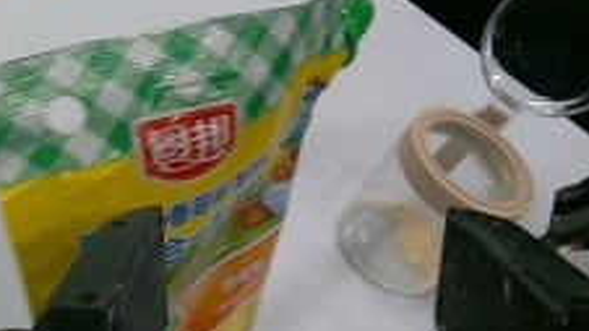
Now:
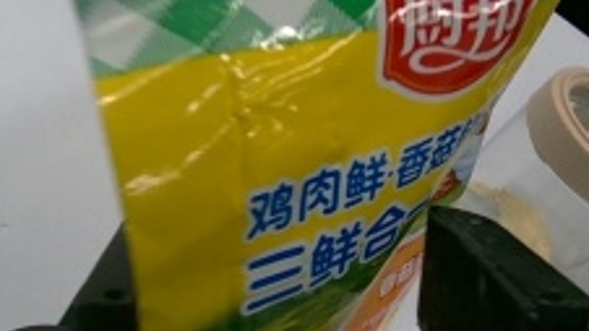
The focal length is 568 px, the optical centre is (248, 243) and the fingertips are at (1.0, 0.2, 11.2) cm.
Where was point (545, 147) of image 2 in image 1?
[410, 176]
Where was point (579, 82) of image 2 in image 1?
[440, 120]
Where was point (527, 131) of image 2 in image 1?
[399, 165]
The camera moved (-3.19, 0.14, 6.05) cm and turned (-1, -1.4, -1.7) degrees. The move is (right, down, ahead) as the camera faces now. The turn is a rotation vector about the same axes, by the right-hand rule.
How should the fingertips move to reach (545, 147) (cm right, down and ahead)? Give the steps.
In image 1: (410, 176)
Lens distortion: small
With the camera's turn undone = (410, 176) rotated by (1, 1.4, 1.7) degrees = (428, 170)
Shift in x = 428 - 545 = -117 px
Pixels from centre = 428 - 248 = 180 px
Depth = (focal length * move right - pixels from centre * move ahead) / shift = (568 * (-3.19) - 180 * 6.05) / (-117) = (-1811.92 - 1089) / (-117) = -2900.92 / (-117) = 24.8 cm
Right of the camera = (x - centre x) * depth / focal length = (545 - 248) * 24.8 / 568 = 13.0 cm
Down from the camera = (y - centre y) * depth / focal length = (147 - 243) * 24.8 / 568 = -4.2 cm
Offset = (right, down, depth) - fingertips = (13.0, -4.2, 24.8) - (1.0, 0.2, 11.2) = (12.0, -4.4, 13.6) cm
Would the fingertips close on that exact spot? no
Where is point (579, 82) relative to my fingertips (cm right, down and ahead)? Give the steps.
In image 1: (440, 120)
Lens distortion: small
With the camera's turn undone = (440, 120) rotated by (1, 1.4, 1.7) degrees = (460, 115)
Shift in x = 460 - 579 = -119 px
Pixels from centre = 460 - 248 = 212 px
Depth = (focal length * move right - pixels from centre * move ahead) / shift = (568 * (-3.19) - 212 * 6.05) / (-119) = (-1811.92 - 1282.6) / (-119) = -3094.52 / (-119) = 26.0 cm
Right of the camera ~ 15.3 cm
Down from the camera ~ -7.5 cm
Offset = (right, down, depth) - fingertips = (15.3, -7.5, 26.0) - (1.0, 0.2, 11.2) = (14.3, -7.7, 14.8) cm
Would the fingertips close on that exact spot? no
